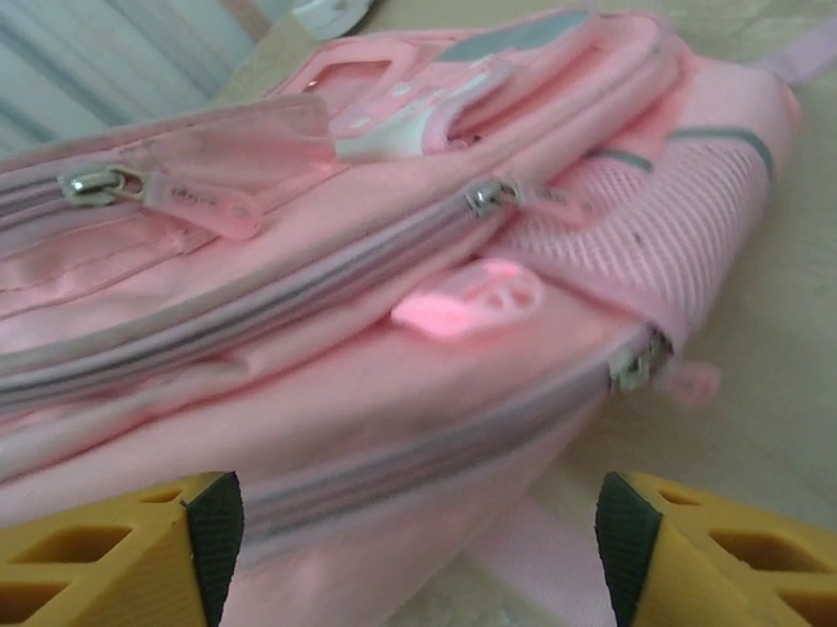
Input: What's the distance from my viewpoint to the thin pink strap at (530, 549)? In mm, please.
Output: 218mm
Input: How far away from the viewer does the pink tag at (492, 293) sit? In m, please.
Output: 0.142m
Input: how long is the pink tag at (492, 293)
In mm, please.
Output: 43mm
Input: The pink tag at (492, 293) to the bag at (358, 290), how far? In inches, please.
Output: 1.5in
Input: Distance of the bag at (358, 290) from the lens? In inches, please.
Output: 5.7in
